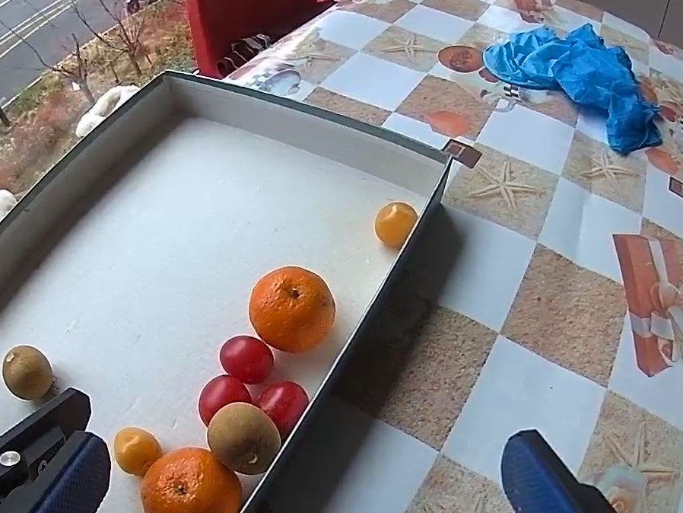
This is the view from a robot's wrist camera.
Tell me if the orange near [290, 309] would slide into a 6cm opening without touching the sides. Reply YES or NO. YES
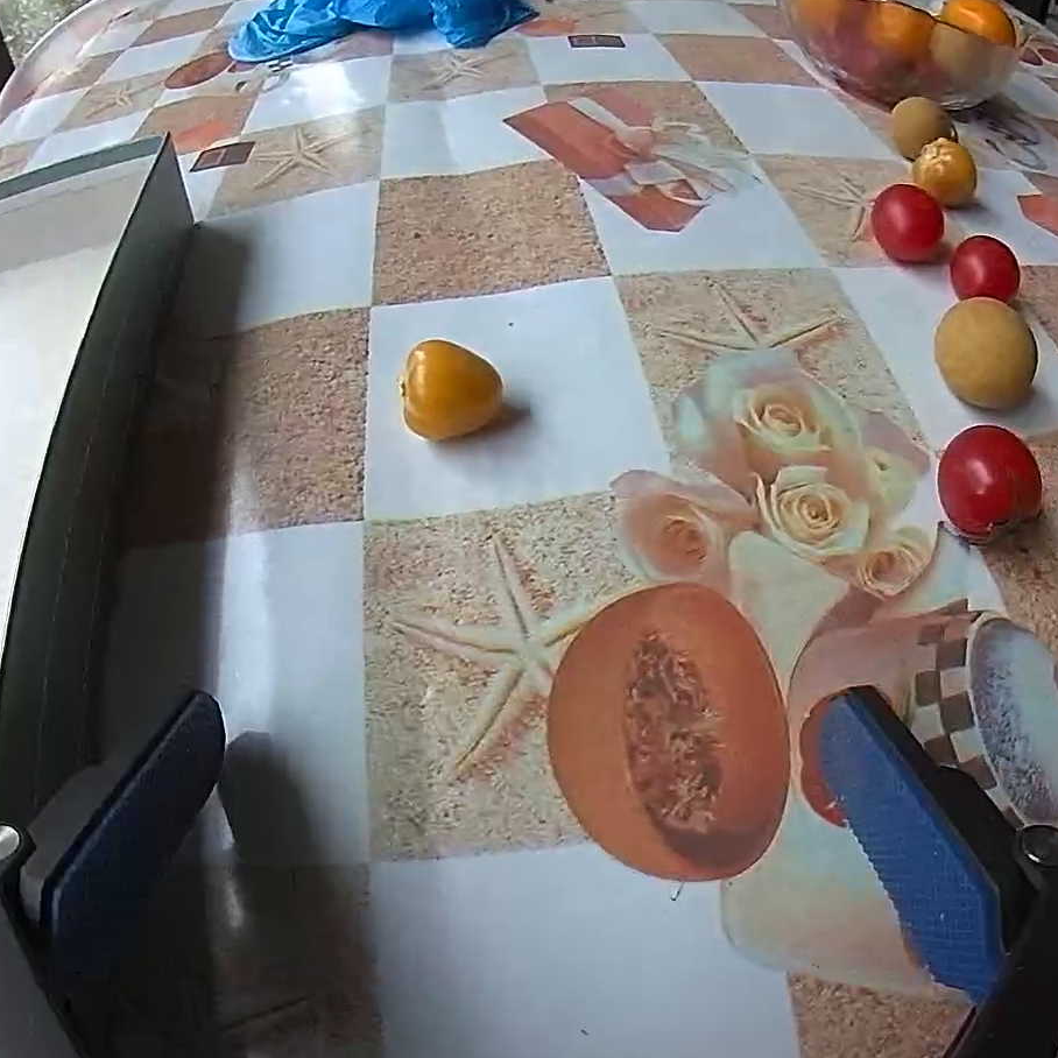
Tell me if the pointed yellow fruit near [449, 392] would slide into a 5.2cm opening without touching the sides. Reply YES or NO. YES
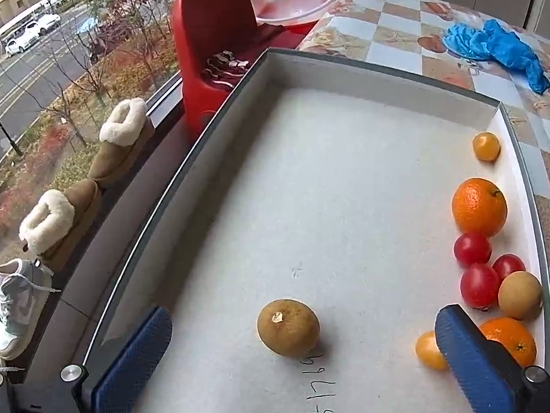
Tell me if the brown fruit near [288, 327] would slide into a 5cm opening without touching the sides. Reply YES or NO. YES
